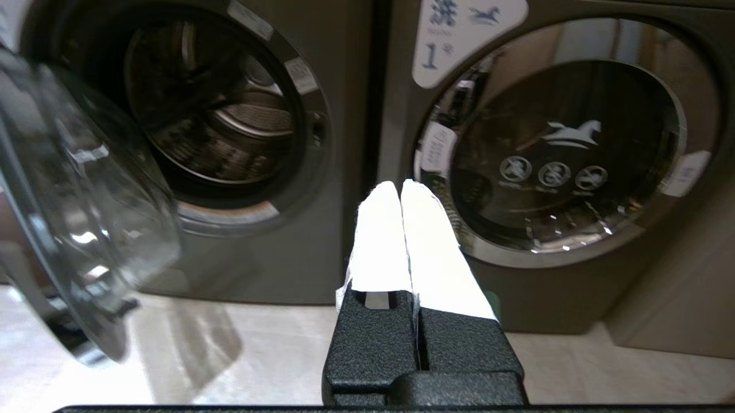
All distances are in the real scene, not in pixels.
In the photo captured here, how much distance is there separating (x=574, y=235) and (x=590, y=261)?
10.2 cm

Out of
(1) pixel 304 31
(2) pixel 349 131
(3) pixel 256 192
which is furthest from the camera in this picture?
(3) pixel 256 192

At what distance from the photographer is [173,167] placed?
0.87 meters

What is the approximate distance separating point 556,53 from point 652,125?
229 mm

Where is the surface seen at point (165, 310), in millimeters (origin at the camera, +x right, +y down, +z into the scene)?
(-559, 293, 1019)

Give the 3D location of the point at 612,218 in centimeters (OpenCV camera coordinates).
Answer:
(49.2, 3.1, 74.5)

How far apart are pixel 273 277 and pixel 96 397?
463mm

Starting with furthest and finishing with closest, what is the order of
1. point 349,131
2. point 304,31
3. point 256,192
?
point 256,192 → point 349,131 → point 304,31

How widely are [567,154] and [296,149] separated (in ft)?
1.65

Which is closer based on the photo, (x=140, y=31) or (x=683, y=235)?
(x=140, y=31)

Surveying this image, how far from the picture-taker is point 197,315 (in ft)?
3.31

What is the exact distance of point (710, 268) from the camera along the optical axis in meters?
0.79

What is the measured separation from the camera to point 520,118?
2.054 feet

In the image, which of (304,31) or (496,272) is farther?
(496,272)

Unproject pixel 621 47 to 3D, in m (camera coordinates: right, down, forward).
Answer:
(0.366, -0.226, 0.537)

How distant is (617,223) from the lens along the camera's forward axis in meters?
0.75

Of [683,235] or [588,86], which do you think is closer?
[588,86]

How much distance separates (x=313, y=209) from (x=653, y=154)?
25.66 inches

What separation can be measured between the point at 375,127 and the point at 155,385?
78.7 cm

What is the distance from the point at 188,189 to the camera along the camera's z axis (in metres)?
0.86

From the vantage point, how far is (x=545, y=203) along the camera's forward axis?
2.415 ft

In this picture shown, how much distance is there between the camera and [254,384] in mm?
885

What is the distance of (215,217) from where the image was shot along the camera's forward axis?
85.3cm
